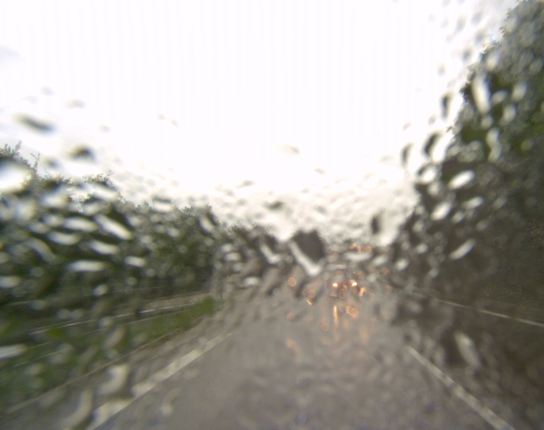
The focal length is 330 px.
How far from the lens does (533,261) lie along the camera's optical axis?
10625mm

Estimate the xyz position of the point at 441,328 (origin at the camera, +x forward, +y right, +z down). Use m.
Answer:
(8.26, 4.65, 3.07)

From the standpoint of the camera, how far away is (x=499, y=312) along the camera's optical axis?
35.0 ft

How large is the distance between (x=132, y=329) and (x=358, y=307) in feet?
31.7

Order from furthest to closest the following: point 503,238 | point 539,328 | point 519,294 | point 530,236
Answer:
point 503,238 > point 530,236 > point 519,294 > point 539,328

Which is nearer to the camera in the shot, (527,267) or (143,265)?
(527,267)

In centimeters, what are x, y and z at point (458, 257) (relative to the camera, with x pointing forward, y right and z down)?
(1780, 1071, 234)

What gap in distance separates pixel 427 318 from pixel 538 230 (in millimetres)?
5468

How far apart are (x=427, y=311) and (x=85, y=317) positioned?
14.7 metres

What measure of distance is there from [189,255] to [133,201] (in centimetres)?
1244

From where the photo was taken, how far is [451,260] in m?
18.8

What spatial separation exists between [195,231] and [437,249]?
155 ft

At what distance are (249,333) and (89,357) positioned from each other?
3.84 m

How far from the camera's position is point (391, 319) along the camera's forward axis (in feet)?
34.3

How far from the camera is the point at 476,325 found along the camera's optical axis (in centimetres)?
1435

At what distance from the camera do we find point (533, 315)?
8.90 metres

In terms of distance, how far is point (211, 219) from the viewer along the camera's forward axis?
62.8 metres

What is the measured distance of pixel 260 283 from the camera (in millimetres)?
36377

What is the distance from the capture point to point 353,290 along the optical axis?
68.1 ft

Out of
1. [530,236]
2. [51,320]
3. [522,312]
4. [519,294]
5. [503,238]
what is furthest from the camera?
[51,320]

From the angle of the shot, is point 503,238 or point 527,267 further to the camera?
point 503,238

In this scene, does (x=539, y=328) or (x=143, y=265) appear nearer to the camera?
(x=539, y=328)

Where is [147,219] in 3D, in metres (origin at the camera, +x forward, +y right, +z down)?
(47.36, -16.07, 1.03)
